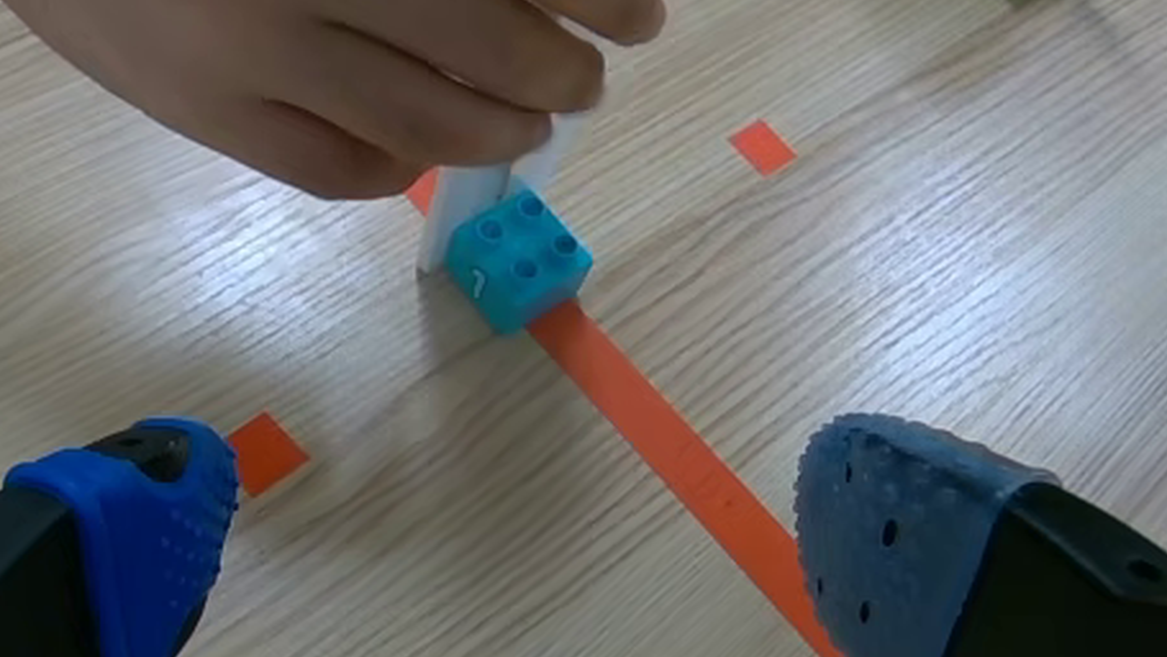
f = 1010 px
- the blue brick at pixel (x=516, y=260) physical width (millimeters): 35
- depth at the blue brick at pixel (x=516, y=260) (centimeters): 29.5
